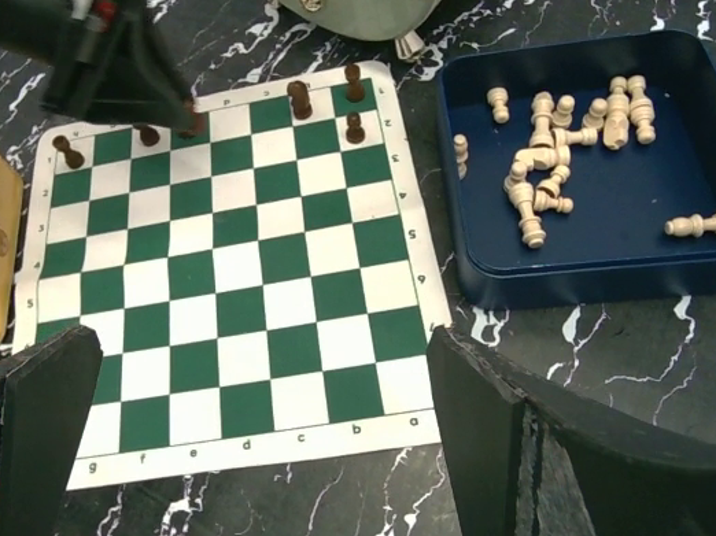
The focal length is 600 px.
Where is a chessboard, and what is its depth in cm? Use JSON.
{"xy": [231, 248], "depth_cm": 46.9}
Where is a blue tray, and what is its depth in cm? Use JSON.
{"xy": [630, 187], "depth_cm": 43.0}
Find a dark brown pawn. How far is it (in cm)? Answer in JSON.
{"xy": [355, 92], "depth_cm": 50.7}
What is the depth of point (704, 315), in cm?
38.4
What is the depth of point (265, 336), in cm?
43.1
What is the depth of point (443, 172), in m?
0.455
